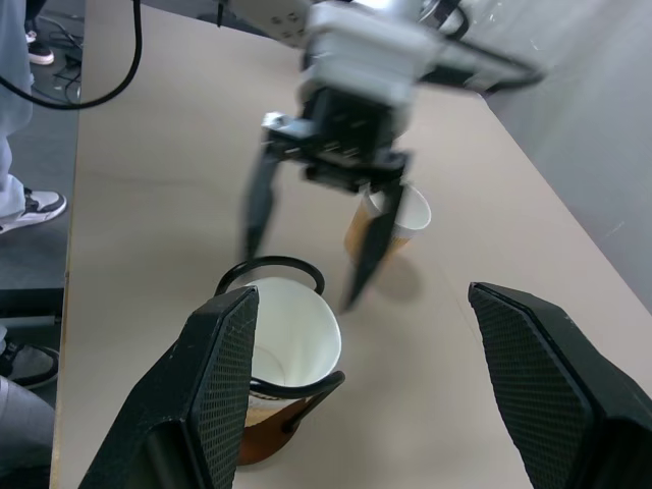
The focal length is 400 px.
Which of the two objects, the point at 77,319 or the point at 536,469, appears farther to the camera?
the point at 77,319

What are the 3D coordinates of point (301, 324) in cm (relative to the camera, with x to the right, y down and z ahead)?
(-1.3, 5.2, 26.8)

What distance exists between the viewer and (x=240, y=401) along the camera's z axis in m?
0.085

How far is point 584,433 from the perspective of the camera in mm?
61

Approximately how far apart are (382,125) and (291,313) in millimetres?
136

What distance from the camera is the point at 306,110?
210 millimetres

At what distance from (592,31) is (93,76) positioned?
3.106 ft

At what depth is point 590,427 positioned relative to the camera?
0.060m

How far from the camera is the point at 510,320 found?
83mm

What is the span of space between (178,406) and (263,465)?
266 mm

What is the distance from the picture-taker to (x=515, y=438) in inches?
3.22

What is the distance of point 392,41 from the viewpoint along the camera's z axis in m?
0.157

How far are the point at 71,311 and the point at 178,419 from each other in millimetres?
301

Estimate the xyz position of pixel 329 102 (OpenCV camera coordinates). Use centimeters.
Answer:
(0.4, -6.5, 18.2)

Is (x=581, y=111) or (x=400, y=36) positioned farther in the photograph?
(x=581, y=111)

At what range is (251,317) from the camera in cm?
9.8

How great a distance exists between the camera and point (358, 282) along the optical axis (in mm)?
218

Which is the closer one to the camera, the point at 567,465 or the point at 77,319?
the point at 567,465

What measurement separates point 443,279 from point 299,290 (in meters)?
0.286

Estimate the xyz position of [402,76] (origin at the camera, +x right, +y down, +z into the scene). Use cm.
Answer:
(3.3, -6.8, 16.0)

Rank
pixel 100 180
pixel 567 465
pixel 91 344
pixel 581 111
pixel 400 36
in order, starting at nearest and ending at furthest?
pixel 567 465
pixel 400 36
pixel 91 344
pixel 100 180
pixel 581 111

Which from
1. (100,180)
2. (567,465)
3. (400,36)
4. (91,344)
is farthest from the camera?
(100,180)

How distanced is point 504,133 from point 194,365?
3.164 ft
